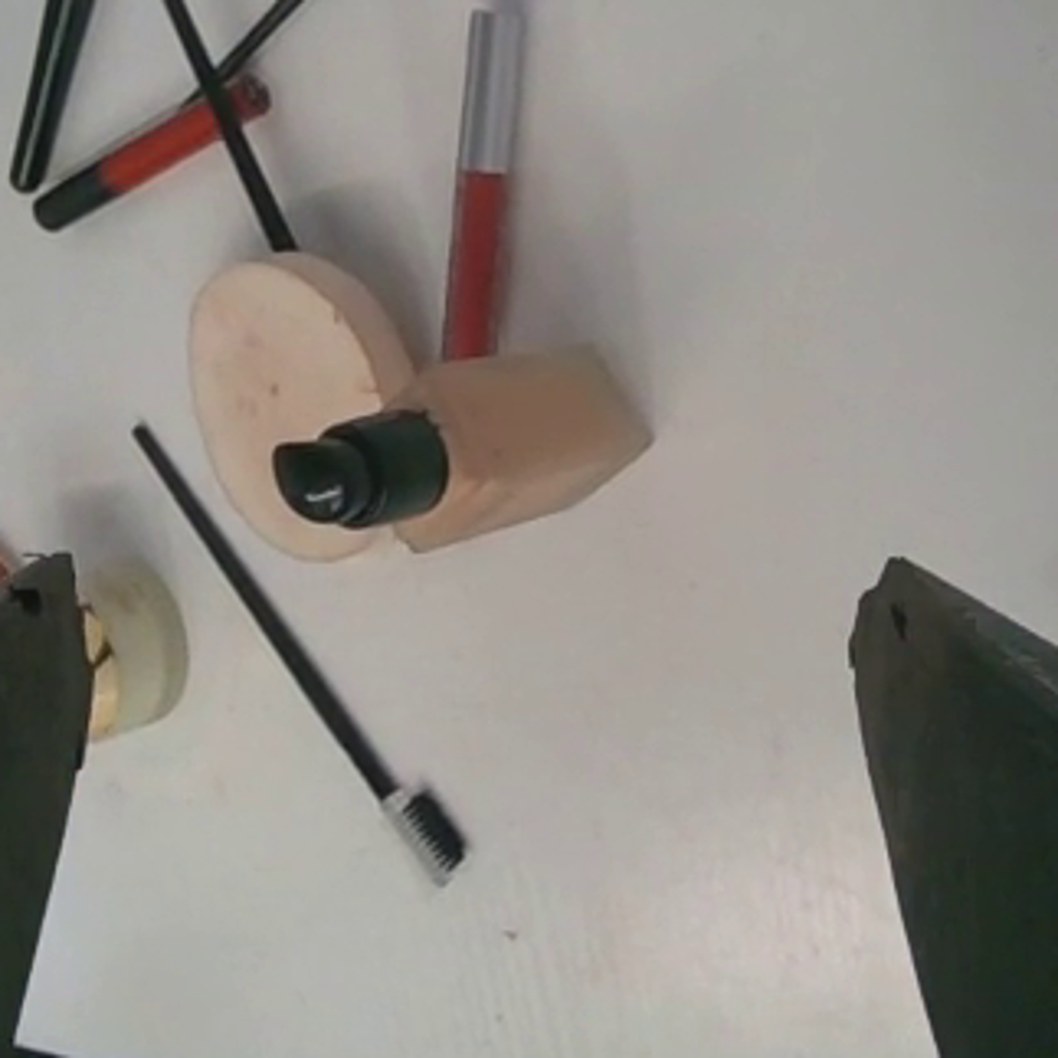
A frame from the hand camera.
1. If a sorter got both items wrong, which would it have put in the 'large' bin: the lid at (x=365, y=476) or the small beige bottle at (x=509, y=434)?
the lid
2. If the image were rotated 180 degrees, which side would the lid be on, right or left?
right
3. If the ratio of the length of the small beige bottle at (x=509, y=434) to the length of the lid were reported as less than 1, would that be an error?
yes
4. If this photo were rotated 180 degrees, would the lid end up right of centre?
yes
